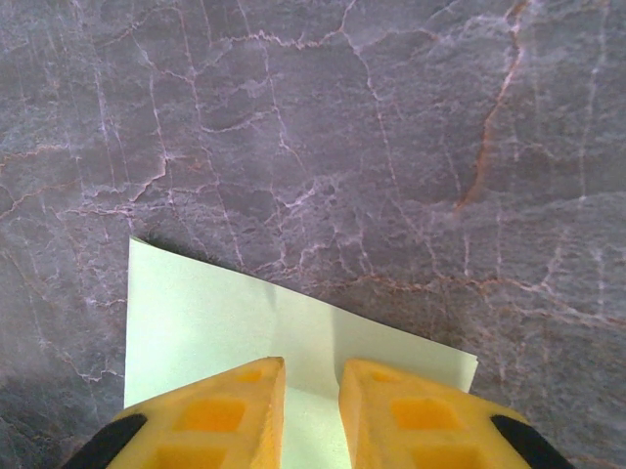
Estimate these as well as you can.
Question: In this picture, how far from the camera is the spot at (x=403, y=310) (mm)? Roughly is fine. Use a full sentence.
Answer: Along the camera's viewing axis, the spot at (x=403, y=310) is 83 mm out.

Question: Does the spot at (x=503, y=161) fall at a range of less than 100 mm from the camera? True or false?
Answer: true

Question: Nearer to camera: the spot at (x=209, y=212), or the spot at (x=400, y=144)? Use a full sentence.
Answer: Of the spot at (x=209, y=212) and the spot at (x=400, y=144), the lower depth value goes to the spot at (x=400, y=144).

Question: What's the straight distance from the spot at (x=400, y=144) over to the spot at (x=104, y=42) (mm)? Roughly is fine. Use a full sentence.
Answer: The distance separating the spot at (x=400, y=144) and the spot at (x=104, y=42) is roughly 89 mm.

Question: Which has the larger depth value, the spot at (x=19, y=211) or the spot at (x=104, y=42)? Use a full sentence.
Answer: Comparing the spot at (x=19, y=211) with the spot at (x=104, y=42), the object at greater depth is the spot at (x=19, y=211).

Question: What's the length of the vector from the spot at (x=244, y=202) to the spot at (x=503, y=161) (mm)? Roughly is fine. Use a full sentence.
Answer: In the real scene, the spot at (x=244, y=202) and the spot at (x=503, y=161) are separated by 59 mm, point to point.

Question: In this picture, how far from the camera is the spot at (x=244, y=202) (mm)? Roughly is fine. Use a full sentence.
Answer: Relative to the camera, the spot at (x=244, y=202) sits at a depth of 96 mm.

